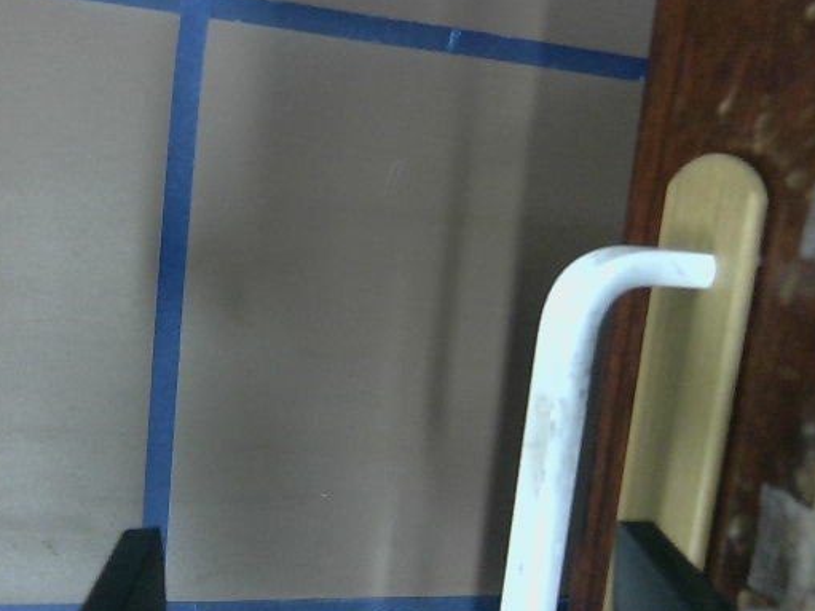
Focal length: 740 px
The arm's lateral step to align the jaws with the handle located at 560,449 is 0.037 metres right.
